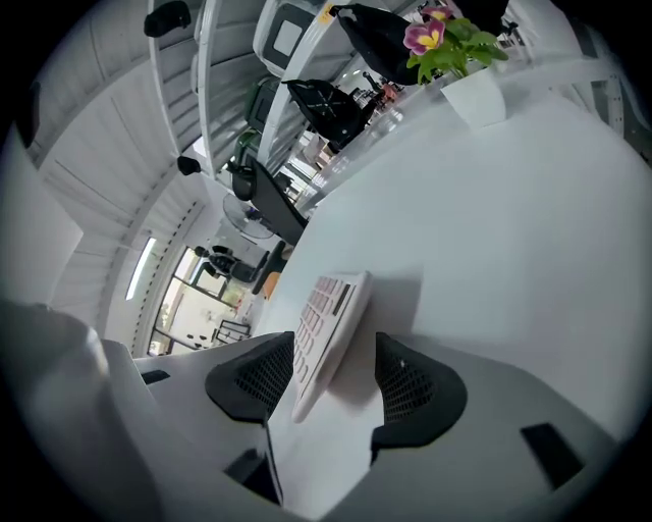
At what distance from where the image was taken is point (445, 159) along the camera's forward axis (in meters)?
0.146

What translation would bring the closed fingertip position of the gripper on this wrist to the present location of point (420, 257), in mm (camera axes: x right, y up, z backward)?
(85, 56, -19)

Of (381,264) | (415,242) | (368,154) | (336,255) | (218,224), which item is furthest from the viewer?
(218,224)

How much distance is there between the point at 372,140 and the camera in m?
0.531

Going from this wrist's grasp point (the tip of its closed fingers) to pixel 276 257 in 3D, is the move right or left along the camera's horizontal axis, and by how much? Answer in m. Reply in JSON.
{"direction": "left", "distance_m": 0.205}

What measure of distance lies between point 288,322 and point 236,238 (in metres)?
4.115

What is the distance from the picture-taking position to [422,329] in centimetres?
9.4

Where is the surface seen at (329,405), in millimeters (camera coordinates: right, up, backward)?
(-2, -136, -114)

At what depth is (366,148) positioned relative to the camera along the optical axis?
1.747 feet

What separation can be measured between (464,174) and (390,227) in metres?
0.100

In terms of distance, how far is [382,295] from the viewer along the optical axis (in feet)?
0.457

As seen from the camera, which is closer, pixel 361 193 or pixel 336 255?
pixel 336 255

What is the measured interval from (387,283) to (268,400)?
0.422 feet

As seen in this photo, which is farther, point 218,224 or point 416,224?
point 218,224

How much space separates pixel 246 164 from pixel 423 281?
3.993ft

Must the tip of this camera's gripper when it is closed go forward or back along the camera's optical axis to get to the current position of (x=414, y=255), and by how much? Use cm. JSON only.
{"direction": "forward", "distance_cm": 2.5}

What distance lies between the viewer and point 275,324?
0.316 metres

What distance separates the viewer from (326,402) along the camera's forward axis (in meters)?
0.119

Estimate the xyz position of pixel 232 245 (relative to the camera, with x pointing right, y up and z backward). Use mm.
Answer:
(-2503, 401, -3505)

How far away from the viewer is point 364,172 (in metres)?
0.350

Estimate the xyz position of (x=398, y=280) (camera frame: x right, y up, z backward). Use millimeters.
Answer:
(60, -18, -132)

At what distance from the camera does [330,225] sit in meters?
0.344

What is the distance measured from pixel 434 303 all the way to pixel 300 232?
77.4cm

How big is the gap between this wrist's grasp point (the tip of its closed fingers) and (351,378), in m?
0.056

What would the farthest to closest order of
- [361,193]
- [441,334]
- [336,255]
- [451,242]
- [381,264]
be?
[361,193], [336,255], [381,264], [451,242], [441,334]

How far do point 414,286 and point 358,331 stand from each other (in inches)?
2.64
